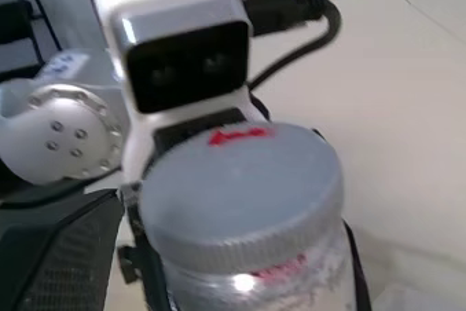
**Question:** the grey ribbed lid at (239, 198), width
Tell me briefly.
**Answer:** 5.1 cm or so.

